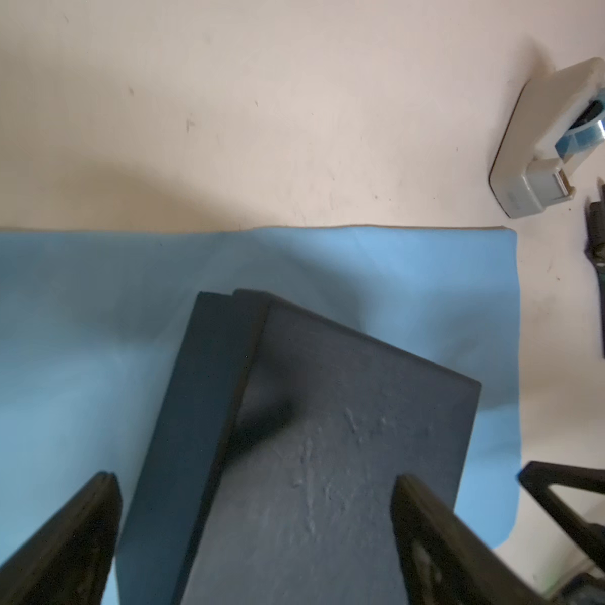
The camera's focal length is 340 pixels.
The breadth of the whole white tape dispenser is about 69 mm.
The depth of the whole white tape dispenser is 263 mm.
